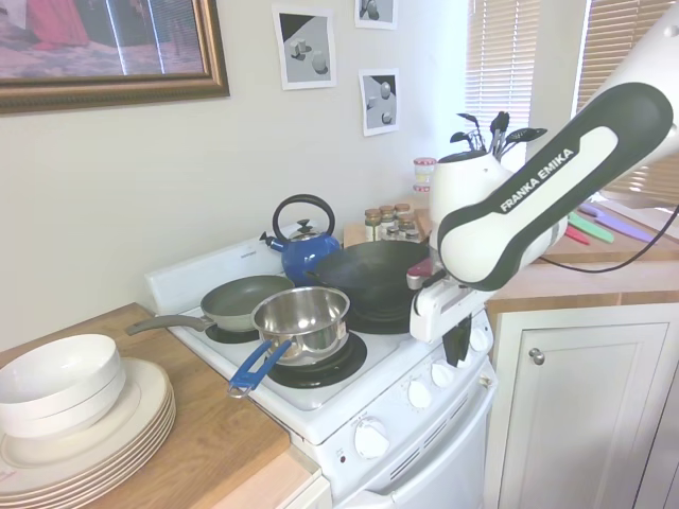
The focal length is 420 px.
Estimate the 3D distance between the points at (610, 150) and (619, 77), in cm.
6.1
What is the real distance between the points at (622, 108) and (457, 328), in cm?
40.1
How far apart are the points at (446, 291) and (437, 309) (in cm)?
2.8
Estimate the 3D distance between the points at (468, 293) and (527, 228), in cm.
24.6
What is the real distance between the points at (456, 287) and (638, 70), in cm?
34.3
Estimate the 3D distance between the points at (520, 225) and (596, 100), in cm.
12.4
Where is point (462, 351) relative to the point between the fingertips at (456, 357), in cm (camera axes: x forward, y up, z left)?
-1.0, 1.3, -0.6
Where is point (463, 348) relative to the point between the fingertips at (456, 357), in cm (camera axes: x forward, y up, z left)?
-1.4, 1.9, -0.7
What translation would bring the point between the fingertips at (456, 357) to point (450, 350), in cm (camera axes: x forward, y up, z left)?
-1.6, 1.6, 1.5
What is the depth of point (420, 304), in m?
0.584
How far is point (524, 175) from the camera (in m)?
0.397
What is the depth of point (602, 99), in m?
0.345
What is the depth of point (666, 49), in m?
0.326
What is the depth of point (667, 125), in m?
0.328
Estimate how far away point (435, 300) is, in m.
0.580
